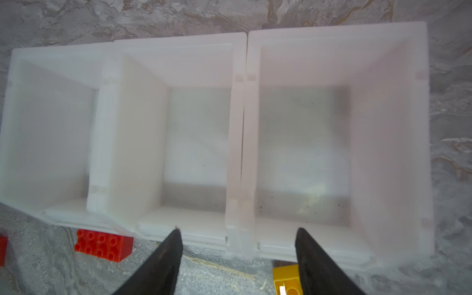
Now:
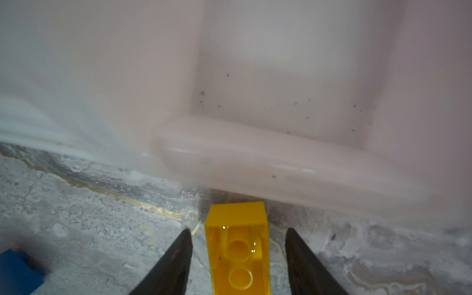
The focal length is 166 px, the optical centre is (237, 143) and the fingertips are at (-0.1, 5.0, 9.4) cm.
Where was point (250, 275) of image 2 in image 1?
out of view
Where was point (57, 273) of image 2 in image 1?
out of view
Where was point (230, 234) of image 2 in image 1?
[286, 285]
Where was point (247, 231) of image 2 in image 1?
[295, 282]
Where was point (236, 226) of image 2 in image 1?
[289, 279]
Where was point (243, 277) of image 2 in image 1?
out of view
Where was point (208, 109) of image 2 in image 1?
[265, 214]
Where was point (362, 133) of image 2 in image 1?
[347, 218]
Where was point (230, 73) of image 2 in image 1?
[273, 196]
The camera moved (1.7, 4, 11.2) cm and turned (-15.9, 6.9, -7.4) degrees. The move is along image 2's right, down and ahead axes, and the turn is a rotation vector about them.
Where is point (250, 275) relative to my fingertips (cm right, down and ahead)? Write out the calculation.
Match in image 1: out of view, so can't triangulate
Estimated depth ≈ 8.9 cm
Right of the camera ≈ 0.7 cm
Down from the camera ≈ 6.6 cm
From the fingertips = (right, down, depth) - fingertips = (0.7, 6.6, 8.9) - (-0.1, 5.0, 9.4) = (0.8, 1.6, -0.5) cm
Between the fingers? maybe
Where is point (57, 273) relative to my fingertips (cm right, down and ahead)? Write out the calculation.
Match in image 1: out of view, so can't triangulate
Estimated depth ≈ 12.0 cm
Right of the camera ≈ -13.1 cm
Down from the camera ≈ 8.8 cm
From the fingertips = (right, down, depth) - fingertips = (-13.1, 8.8, 12.0) - (-0.1, 5.0, 9.4) = (-13.0, 3.8, 2.6) cm
Between the fingers? no
